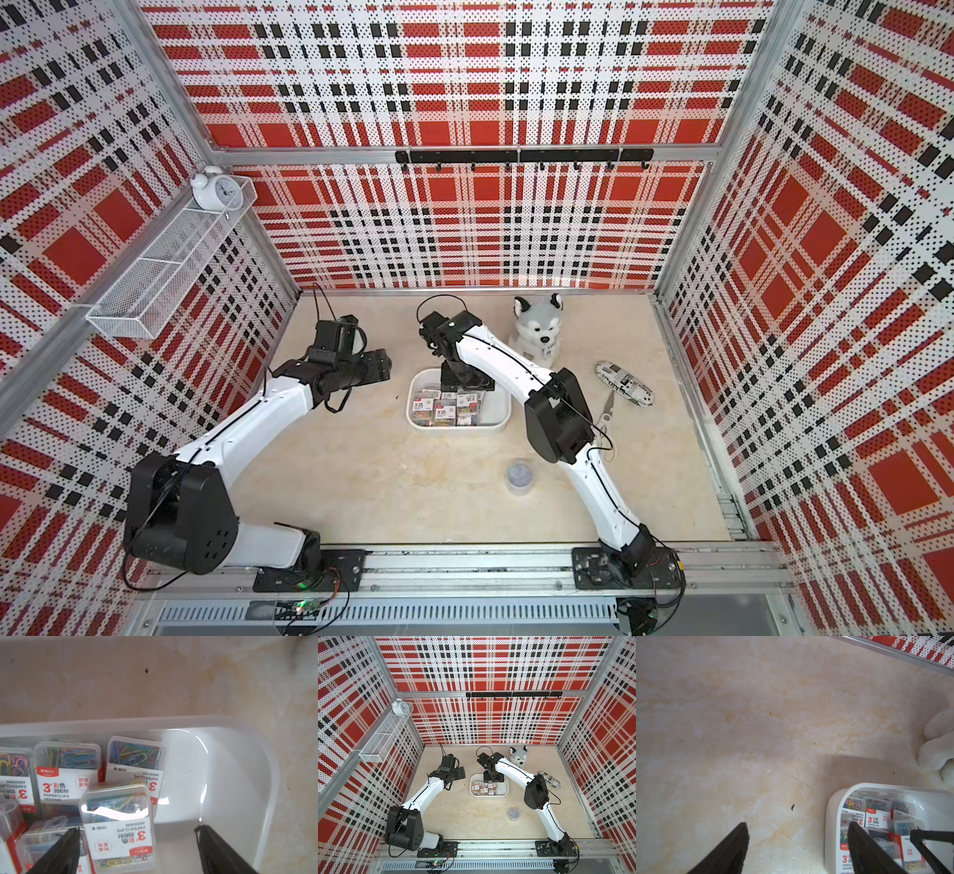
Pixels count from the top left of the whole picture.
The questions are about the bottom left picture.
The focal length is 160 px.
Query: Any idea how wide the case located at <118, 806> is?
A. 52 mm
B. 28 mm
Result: A
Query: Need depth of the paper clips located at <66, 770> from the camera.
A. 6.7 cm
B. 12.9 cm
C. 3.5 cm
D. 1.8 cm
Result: B
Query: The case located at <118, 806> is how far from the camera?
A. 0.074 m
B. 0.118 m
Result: B
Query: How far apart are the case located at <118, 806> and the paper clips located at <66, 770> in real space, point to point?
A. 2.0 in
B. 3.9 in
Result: A
